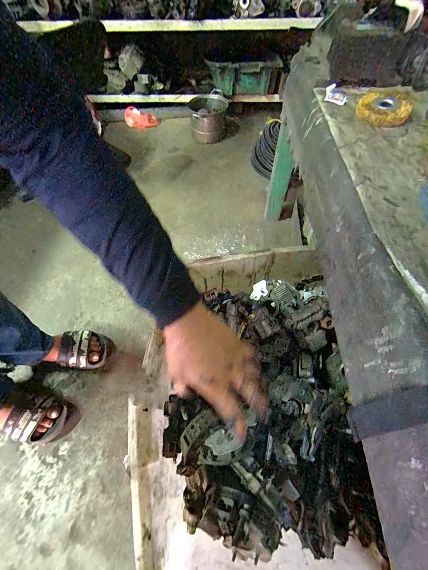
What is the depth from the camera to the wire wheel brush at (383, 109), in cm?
50.9
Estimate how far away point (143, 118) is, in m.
1.53
